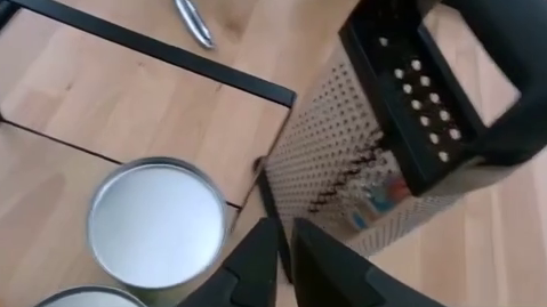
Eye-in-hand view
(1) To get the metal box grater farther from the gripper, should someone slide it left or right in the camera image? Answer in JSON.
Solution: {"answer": "right"}
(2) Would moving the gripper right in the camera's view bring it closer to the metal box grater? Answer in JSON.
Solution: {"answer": "yes"}
